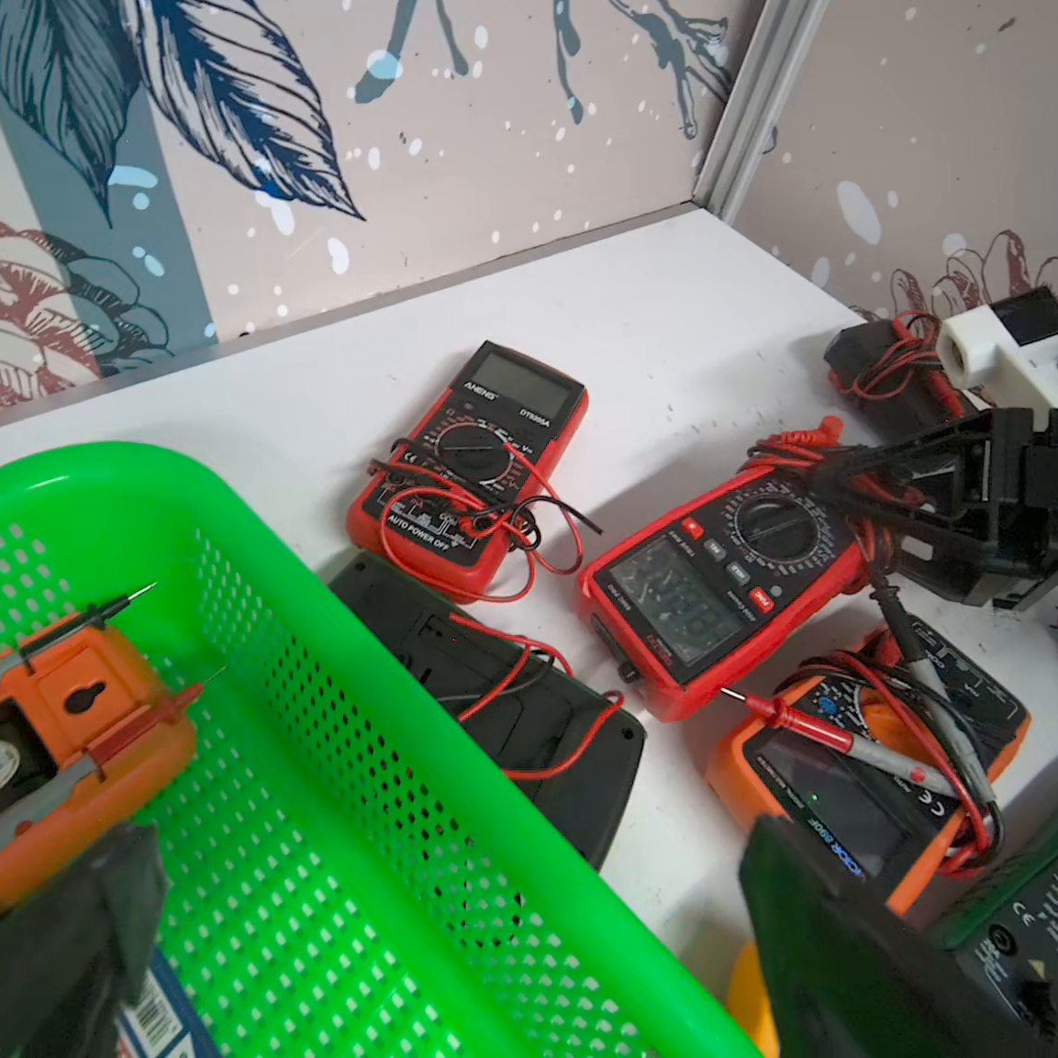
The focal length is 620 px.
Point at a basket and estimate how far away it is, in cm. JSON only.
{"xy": [387, 914], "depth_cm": 25.3}
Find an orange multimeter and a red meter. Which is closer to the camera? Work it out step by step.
Orange multimeter: at (889, 826), depth ≈ 25.9 cm
Red meter: at (485, 444), depth ≈ 37.7 cm
Compare the depths: 25.9 < 37.7
Closer to the camera: orange multimeter
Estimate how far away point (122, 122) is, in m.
0.385
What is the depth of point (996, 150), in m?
0.508
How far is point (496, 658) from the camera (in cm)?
29.8
